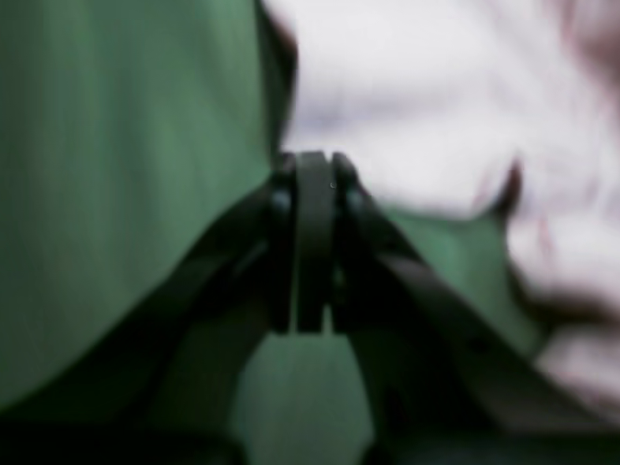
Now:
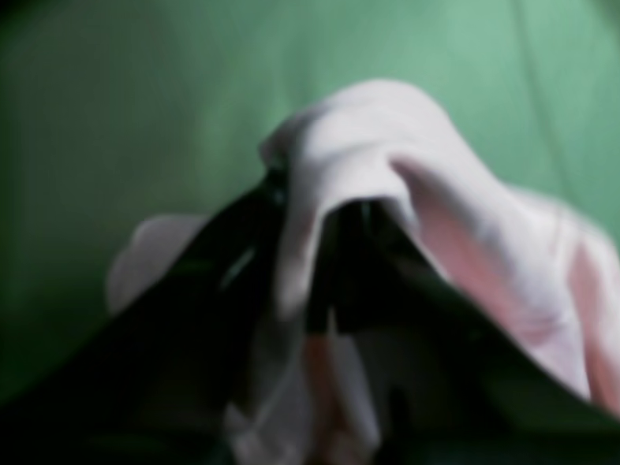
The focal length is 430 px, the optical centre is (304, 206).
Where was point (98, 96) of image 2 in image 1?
out of view
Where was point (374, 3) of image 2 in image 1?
out of view
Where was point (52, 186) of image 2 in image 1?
out of view
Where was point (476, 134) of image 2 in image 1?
out of view
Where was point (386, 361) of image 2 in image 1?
on the gripper
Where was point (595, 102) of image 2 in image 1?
out of view
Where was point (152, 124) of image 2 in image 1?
out of view
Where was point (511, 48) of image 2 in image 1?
out of view
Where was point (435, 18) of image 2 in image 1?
out of view
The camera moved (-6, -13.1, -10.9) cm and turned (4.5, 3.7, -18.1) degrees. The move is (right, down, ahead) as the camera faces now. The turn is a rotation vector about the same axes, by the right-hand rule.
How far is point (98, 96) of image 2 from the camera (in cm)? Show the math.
Match in image 1: out of view, so can't triangulate
Estimated depth ≈ 26.3 cm
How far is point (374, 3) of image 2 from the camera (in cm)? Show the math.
Match in image 1: out of view, so can't triangulate
Estimated depth ≈ 35.0 cm
